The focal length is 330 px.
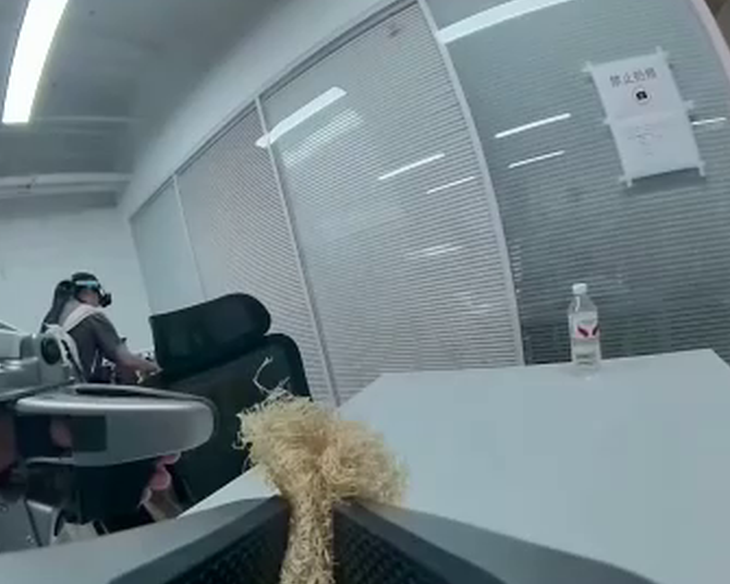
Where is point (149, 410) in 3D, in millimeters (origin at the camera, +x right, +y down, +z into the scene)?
(-97, 52, 123)

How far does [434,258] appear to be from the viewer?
1.374 metres

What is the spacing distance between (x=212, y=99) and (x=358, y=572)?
243.7 cm

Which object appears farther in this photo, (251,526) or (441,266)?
(441,266)

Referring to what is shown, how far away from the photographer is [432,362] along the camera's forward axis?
143.3 centimetres

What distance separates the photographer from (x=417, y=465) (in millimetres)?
485

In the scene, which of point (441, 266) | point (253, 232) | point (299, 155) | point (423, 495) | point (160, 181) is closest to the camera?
point (423, 495)

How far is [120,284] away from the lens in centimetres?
252.8

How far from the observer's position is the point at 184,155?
2.058m

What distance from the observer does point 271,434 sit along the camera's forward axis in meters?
0.107

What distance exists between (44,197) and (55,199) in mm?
102

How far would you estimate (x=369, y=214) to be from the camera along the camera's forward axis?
148.9 centimetres

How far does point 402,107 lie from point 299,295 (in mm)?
1023

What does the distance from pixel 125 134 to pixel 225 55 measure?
1.433 metres

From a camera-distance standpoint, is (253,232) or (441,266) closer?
(441,266)

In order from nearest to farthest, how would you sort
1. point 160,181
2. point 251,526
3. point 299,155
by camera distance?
1. point 251,526
2. point 299,155
3. point 160,181

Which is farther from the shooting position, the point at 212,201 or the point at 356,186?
the point at 212,201

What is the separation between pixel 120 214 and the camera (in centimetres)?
267.1

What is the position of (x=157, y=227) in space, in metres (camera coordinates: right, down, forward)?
(-1.662, -0.575, 2.395)

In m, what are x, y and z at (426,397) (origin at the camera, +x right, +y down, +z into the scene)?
(0.150, 0.250, 0.765)

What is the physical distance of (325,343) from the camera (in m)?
1.702

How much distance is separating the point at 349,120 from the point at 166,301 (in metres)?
2.070

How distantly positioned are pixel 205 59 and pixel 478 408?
250.0 centimetres
